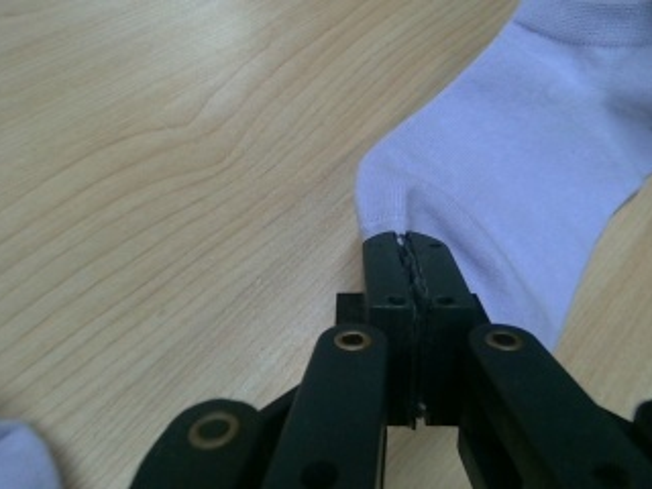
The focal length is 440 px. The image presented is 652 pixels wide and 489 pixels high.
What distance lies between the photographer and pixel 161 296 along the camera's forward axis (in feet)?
0.490

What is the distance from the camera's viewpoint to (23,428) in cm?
12.6

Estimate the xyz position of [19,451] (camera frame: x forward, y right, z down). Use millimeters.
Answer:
(122, -81, 55)

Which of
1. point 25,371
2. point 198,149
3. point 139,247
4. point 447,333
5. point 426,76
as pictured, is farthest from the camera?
point 426,76

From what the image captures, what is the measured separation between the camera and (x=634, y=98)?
0.568 feet

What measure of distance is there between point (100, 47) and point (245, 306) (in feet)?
0.472

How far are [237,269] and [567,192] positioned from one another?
0.421 feet

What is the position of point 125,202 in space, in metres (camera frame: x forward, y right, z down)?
(0.166, -0.073, -0.015)

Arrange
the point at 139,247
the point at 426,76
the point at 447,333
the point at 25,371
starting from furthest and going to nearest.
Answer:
the point at 426,76
the point at 139,247
the point at 25,371
the point at 447,333

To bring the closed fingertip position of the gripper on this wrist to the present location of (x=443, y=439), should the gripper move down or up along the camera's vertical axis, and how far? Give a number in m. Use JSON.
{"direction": "down", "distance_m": 0.050}

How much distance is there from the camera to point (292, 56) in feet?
0.677

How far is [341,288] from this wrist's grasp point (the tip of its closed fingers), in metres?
0.042

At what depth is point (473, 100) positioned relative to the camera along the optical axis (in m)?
0.170

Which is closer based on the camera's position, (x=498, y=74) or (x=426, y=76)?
(x=498, y=74)

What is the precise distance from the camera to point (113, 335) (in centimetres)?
14.3

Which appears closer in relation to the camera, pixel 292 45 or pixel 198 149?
pixel 198 149

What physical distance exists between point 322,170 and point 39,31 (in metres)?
0.149

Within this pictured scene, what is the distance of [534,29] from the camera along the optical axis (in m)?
0.173

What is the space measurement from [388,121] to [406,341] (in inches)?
5.20

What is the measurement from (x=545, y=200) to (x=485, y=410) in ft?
0.402

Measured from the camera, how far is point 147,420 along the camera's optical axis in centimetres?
13.1

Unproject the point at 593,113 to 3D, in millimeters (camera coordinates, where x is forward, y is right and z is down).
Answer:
(171, 108, -53)

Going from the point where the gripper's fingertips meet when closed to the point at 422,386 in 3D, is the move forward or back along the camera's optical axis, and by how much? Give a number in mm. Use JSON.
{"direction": "back", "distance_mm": 37}

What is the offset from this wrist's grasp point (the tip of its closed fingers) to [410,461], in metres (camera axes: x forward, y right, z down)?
(0.014, 0.008, 0.055)

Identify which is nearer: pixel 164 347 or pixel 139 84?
pixel 164 347

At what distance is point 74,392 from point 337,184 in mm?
110

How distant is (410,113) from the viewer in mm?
191
